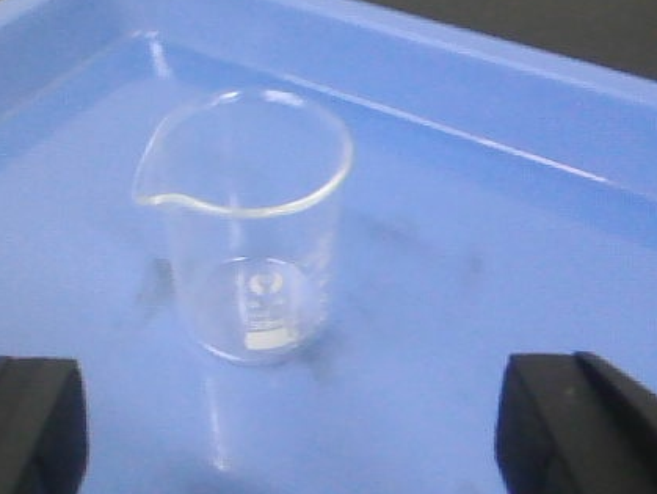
### What's the camera's distance to the spot at column 278, row 413?
~207 millimetres.

### Give me the depth of the spot at column 591, row 251.
~260 millimetres.

### Who's farther from the camera here, the spot at column 369, row 47 or the spot at column 14, row 305?
The spot at column 369, row 47.

### Depth estimate for the spot at column 325, row 361, please.
~219 millimetres.

### Between the spot at column 325, row 361 and the spot at column 14, row 305, what's the distance?
~92 millimetres.

### How far is the spot at column 410, row 295 from where the picture was taken?
~239 millimetres.

### Where along the depth axis is the spot at column 389, row 319, counting from the camera?
~232 millimetres.

